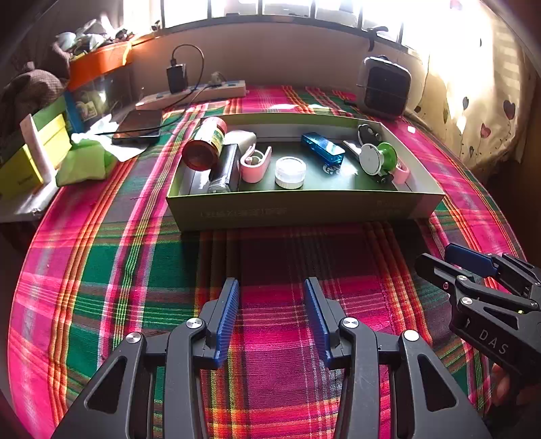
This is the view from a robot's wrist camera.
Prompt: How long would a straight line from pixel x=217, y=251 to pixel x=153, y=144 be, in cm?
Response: 20.9

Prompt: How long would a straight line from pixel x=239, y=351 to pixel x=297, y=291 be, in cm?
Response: 5.2

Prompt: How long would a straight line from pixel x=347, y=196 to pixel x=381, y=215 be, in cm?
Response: 4.7

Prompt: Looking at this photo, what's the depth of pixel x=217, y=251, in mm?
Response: 144

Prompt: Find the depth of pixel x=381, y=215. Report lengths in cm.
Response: 15.9

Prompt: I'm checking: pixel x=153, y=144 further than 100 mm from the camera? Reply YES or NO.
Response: YES

